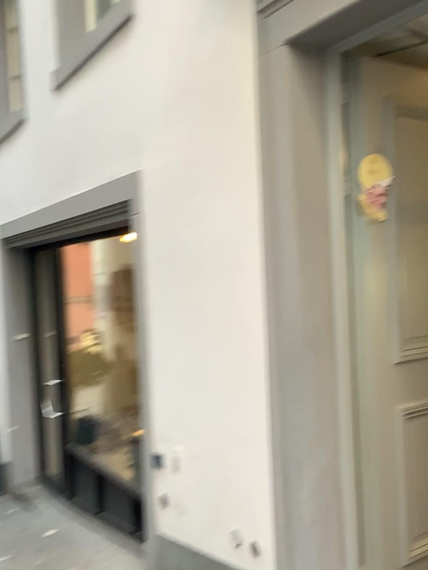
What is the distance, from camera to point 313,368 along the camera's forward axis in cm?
257

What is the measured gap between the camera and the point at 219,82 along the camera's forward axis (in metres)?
2.90

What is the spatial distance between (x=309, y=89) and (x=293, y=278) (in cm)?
70

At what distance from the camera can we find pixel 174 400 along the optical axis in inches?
137

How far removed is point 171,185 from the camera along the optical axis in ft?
11.0

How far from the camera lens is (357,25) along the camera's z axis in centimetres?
231

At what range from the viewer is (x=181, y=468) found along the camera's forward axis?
345cm

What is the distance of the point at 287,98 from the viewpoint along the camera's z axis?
2542 millimetres

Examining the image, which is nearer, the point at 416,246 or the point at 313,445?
the point at 313,445

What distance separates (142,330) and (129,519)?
186cm

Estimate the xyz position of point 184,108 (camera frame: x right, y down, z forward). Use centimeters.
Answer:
(-14, -81, 318)

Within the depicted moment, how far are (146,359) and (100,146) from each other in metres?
1.38

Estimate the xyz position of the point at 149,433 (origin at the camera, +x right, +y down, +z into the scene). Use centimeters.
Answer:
(-36, 82, 380)

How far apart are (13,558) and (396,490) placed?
9.44 ft

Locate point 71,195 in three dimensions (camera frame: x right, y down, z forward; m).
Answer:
(-0.95, -0.60, 4.64)

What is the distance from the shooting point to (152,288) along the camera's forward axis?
3.59 m

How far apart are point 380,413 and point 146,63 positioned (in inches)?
82.9

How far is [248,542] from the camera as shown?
114 inches

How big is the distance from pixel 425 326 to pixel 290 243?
2.51 ft
